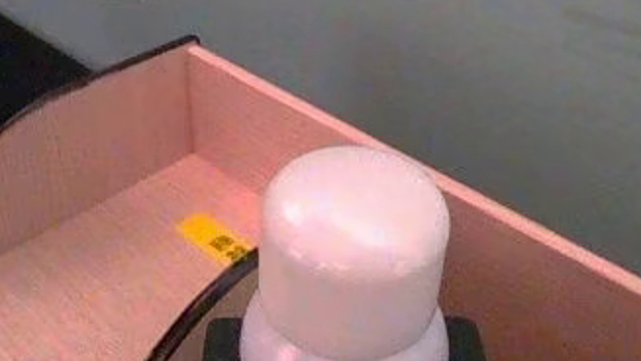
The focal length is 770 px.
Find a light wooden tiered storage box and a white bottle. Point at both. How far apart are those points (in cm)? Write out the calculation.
Light wooden tiered storage box: pixel (55, 269), depth ≈ 28.4 cm
White bottle: pixel (342, 338), depth ≈ 13.4 cm
Gap in the image plane ≈ 10.0 cm
Depth gap = 28.4 - 13.4 = 15.0 cm
Distance = √(gap in the image plane² + depth gap²) = √(10.0² + 15.0²) = 18.0 cm
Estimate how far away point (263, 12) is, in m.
0.420
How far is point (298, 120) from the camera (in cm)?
28.2
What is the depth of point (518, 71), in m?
0.322
